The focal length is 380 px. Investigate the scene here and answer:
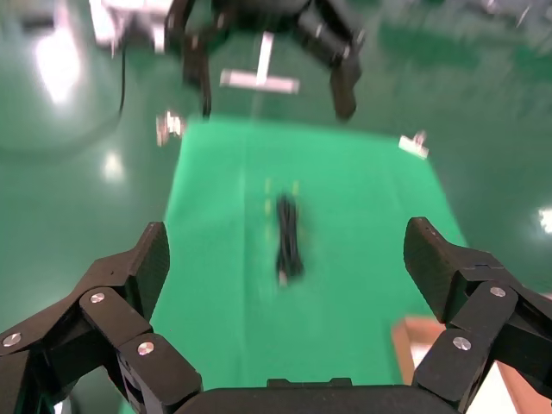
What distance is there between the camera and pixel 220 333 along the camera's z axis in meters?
0.524

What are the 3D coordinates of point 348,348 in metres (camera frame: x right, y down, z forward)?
(0.105, 0.206, 0.551)

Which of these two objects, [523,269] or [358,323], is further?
[523,269]

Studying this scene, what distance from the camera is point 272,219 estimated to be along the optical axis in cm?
67.2

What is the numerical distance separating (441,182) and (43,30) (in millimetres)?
1008

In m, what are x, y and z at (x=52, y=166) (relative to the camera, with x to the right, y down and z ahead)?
(-0.394, -0.072, 0.646)

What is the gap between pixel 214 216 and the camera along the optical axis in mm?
649

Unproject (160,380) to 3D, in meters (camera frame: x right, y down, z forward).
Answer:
(-0.023, 0.035, 0.074)

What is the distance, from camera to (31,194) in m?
0.600

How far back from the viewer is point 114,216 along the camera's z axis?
0.608m

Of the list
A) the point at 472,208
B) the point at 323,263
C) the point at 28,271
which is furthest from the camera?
the point at 472,208

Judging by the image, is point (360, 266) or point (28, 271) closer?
point (28, 271)

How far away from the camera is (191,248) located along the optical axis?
23.62 inches

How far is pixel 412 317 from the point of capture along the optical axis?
23.56 inches

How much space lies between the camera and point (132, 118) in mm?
764

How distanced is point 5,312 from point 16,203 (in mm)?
188

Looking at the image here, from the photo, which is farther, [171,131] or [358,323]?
[171,131]

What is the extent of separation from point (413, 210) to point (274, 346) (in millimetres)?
407

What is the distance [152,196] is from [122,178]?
0.218ft

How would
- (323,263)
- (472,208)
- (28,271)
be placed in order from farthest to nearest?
(472,208), (323,263), (28,271)

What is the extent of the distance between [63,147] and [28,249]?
223mm

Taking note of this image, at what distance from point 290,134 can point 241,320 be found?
0.442 meters

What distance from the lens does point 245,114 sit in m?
0.848
